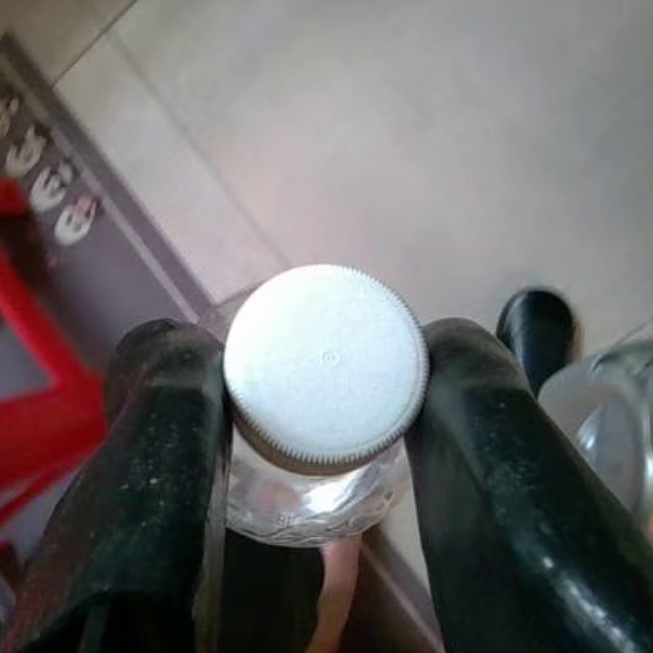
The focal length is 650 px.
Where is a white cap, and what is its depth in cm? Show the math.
Pixel: (325, 349)
Opposite edges: (299, 269), (353, 468)
Apparent size = √((353 - 299)² + (468 - 269)²) = 206 px
Actual size ≈ 2.8 cm
Distance from the camera = focal length · actual size / apparent size = 650 · 2.8 / 206 = 8.8 cm
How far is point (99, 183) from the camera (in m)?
0.745
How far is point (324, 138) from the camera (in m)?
0.666
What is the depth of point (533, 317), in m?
0.617
